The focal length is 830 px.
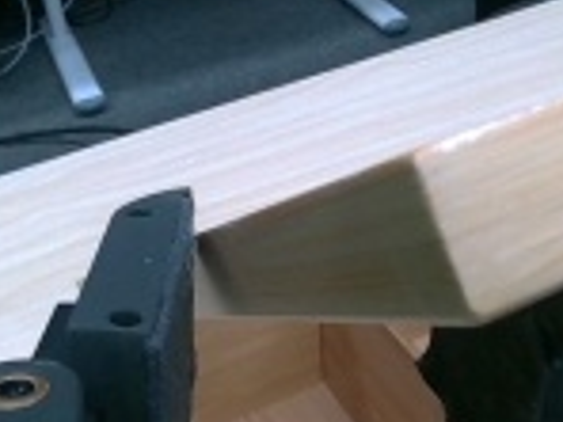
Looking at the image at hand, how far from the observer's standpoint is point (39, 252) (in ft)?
1.36

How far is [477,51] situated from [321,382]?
0.32 m

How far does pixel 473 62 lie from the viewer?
1.796 feet

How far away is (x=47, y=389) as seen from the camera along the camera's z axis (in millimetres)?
70

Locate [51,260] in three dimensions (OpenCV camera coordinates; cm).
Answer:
(-11.6, 2.5, 41.0)

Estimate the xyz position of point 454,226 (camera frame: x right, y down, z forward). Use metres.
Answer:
(0.013, 0.001, 0.064)

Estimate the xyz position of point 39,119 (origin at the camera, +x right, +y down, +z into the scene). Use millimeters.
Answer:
(-542, -204, 1829)

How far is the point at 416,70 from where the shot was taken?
546 mm

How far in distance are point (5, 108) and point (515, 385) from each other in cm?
193.5

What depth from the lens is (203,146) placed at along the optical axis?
0.49 m

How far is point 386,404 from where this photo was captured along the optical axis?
11.02 inches

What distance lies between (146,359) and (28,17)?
221.2cm

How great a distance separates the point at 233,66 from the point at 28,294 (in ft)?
5.34

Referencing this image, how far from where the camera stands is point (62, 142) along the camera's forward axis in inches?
68.56

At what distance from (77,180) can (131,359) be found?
0.41m

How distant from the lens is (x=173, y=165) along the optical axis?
473 mm

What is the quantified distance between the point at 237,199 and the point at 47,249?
0.10 m

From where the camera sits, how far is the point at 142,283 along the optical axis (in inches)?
3.32
